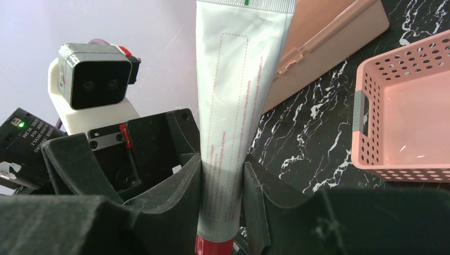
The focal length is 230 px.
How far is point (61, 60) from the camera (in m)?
0.155
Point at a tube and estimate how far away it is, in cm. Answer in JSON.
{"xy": [242, 26], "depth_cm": 9.4}
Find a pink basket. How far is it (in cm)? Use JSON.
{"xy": [400, 151], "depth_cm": 37.7}
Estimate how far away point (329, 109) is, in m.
0.533
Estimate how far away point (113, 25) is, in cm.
60.2
